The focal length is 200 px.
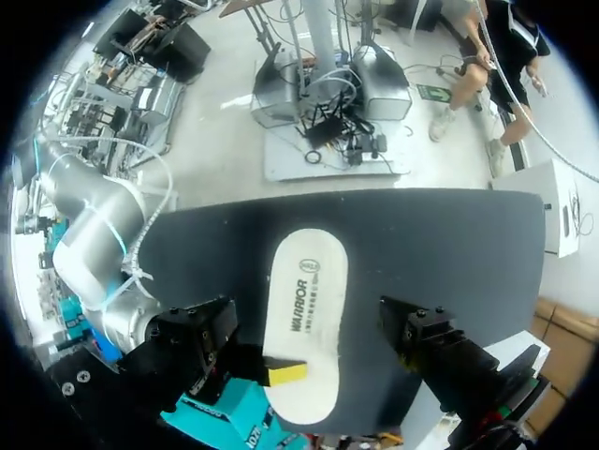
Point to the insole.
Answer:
(310, 301)

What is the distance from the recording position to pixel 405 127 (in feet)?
3.074

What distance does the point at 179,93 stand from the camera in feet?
3.987

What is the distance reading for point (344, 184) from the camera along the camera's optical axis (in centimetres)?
103.4

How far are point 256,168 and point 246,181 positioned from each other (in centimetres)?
10.2

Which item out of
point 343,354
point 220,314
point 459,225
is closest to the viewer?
point 220,314

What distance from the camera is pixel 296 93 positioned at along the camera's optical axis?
0.791 m

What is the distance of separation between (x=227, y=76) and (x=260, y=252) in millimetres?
1661

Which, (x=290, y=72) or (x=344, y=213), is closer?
(x=344, y=213)

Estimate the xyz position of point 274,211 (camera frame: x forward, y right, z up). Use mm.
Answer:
(351, -55, 36)

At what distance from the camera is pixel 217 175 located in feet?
3.909

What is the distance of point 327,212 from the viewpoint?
33.3 centimetres

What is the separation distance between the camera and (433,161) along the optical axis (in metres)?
0.924

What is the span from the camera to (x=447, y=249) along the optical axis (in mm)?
293

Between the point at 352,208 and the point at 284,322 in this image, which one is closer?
the point at 284,322

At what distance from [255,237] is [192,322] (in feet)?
0.976

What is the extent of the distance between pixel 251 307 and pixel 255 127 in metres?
1.151

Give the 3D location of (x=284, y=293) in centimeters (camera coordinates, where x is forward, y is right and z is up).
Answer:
(16.8, -1.8, -5.5)
